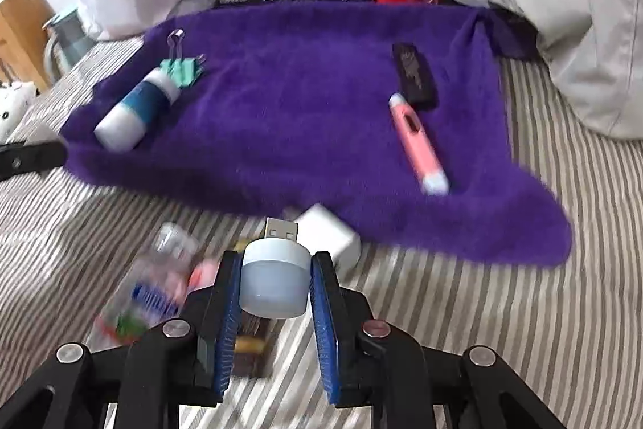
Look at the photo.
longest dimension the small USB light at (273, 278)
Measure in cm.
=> 3.5 centimetres
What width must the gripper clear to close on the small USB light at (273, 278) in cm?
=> 2.2 centimetres
